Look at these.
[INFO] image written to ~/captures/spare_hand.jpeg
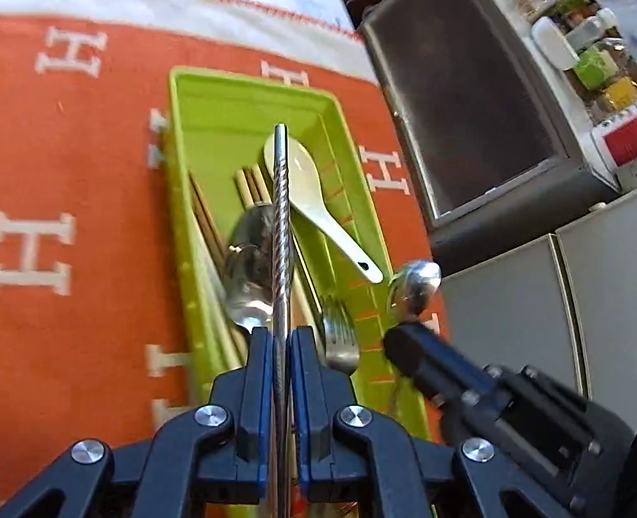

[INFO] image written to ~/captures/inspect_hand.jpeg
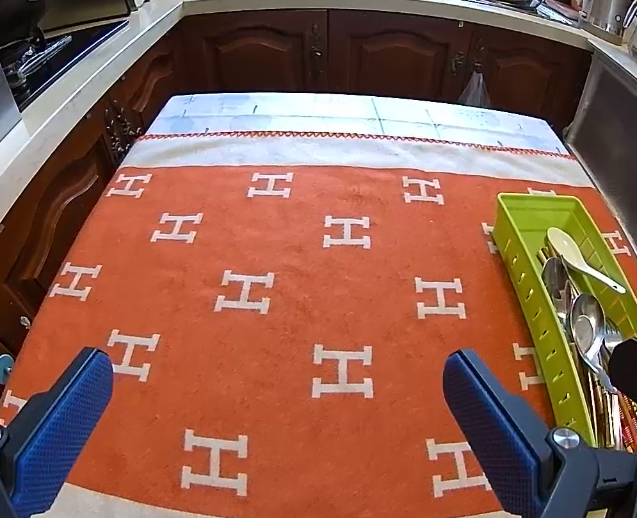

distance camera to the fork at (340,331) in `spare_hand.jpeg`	0.230 meters
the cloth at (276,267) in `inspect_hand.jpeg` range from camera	0.361 meters
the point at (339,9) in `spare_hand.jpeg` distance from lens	0.416 meters
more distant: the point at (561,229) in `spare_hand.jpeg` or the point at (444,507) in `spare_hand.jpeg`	The point at (561,229) in `spare_hand.jpeg`
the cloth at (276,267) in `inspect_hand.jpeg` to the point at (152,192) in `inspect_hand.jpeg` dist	0.188 meters
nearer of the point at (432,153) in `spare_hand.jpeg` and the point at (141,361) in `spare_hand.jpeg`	The point at (141,361) in `spare_hand.jpeg`
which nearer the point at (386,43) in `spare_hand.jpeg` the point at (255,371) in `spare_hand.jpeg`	The point at (255,371) in `spare_hand.jpeg`
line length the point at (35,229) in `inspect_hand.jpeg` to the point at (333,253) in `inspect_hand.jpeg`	0.362 meters
